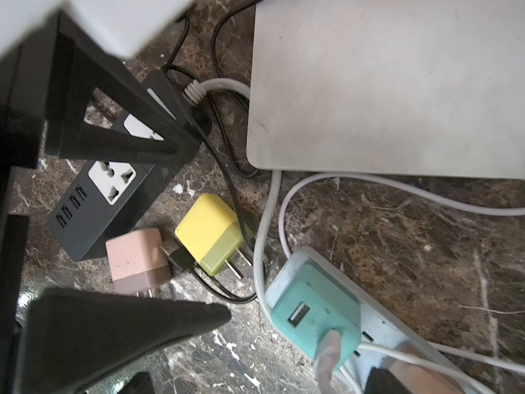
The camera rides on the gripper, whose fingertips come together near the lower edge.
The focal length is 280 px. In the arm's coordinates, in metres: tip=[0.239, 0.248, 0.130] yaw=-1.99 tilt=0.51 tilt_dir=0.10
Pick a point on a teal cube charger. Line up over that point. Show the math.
Teal cube charger: pixel (316, 307)
Where the gripper would land: (285, 337)
Error right in the picture ≈ 0.015 m
Error up in the picture ≈ 0.015 m
Picture right, in the arm's axes = (cos(yaw), sin(yaw)) = (cos(-1.99), sin(-1.99)) = (-0.407, -0.913)
Picture up, in the arm's axes = (-sin(yaw), cos(yaw)) = (0.913, -0.407)
Move = error right × picture right + error up × picture up = 0.015 × (-0.407, -0.913) + 0.015 × (0.913, -0.407) = (0.008, -0.020) m
Target = tip + move = (0.239, 0.248) + (0.008, -0.020) = (0.247, 0.228) m
Distance to move = √(0.008² + (-0.020)²) = 0.022 m
Already lined up (within 0.02 m)? 0.022 ≥ 0.02, so no
